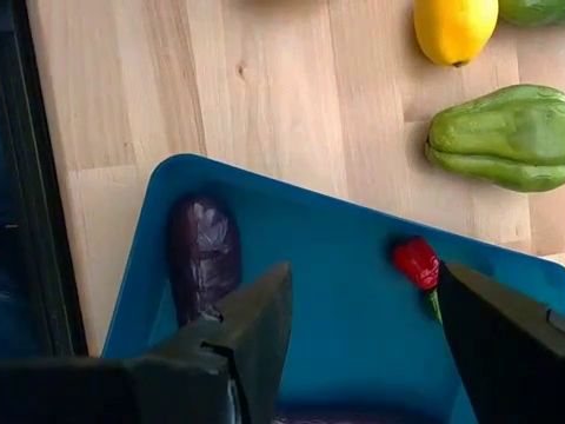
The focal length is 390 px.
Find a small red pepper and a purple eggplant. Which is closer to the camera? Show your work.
Small red pepper: pixel (418, 262), depth: about 26.9 cm
Purple eggplant: pixel (203, 252), depth: about 22.0 cm
Depths: 22.0 < 26.9
Closer: purple eggplant
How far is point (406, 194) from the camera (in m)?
0.286
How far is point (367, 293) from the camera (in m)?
0.288
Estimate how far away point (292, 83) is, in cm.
26.8
